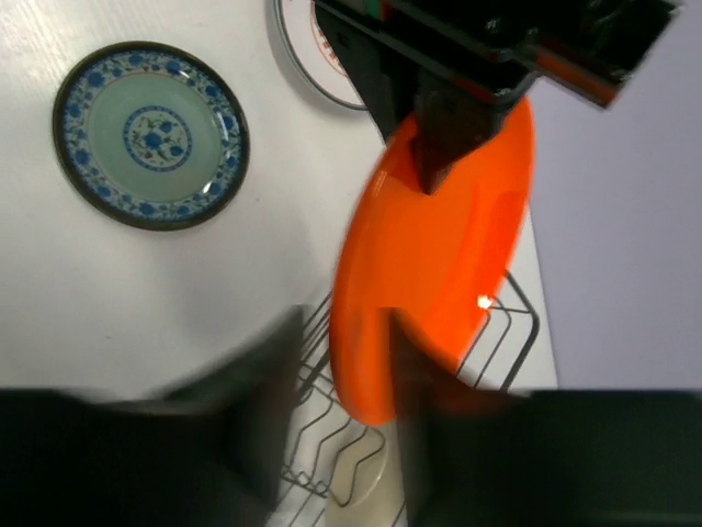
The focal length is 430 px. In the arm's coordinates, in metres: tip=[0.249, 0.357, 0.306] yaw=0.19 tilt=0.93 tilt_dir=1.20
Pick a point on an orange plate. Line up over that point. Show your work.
Orange plate: at (439, 253)
Going straight down, the gripper lands at: (168, 247)
Error right in the picture ≈ 0.084 m
Error up in the picture ≈ 0.013 m
Picture right, in the arm's axes = (cos(yaw), sin(yaw)) = (cos(0.19), sin(0.19)) = (0.982, 0.189)
Picture up, in the arm's axes = (-sin(yaw), cos(yaw)) = (-0.189, 0.982)
Move = error right * picture right + error up * picture up = 0.084 * (0.982, 0.189) + 0.013 * (-0.189, 0.982) = (0.080, 0.029) m
Target = tip + move = (0.249, 0.357) + (0.080, 0.029) = (0.329, 0.386) m
Length of the move = sqrt(0.080^2 + 0.029^2) = 0.085 m
Already lined up (within 0.02 m)? 0.085 >= 0.02, so no
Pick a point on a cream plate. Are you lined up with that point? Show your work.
Cream plate: at (373, 483)
Going straight down, the gripper lands at: (168, 247)
Error right in the picture ≈ 0.161 m
Error up in the picture ≈ -0.238 m
Picture right, in the arm's axes = (cos(yaw), sin(yaw)) = (cos(0.19), sin(0.19)) = (0.982, 0.189)
Picture up, in the arm's axes = (-sin(yaw), cos(yaw)) = (-0.189, 0.982)
Move = error right * picture right + error up * picture up = 0.161 * (0.982, 0.189) + (-0.238) * (-0.189, 0.982) = (0.203, -0.203) m
Target = tip + move = (0.249, 0.357) + (0.203, -0.203) = (0.452, 0.154) m
Length of the move = sqrt(0.203^2 + (-0.203)^2) = 0.287 m
Lined up (within 0.02 m)? 0.287 >= 0.02, so no
